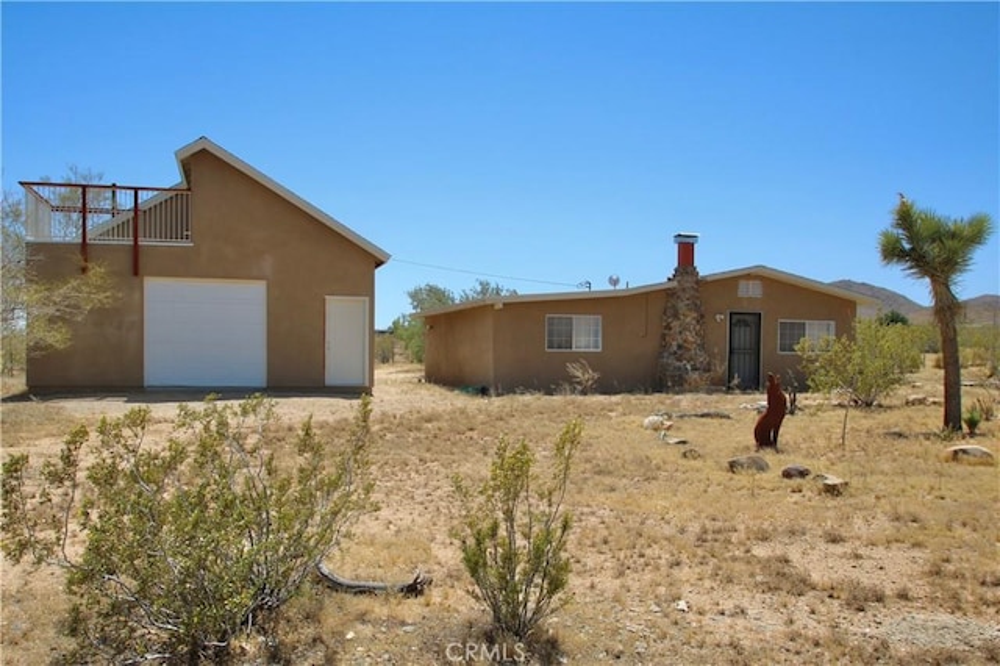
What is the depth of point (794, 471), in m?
9.08
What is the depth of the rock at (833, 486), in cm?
827.3
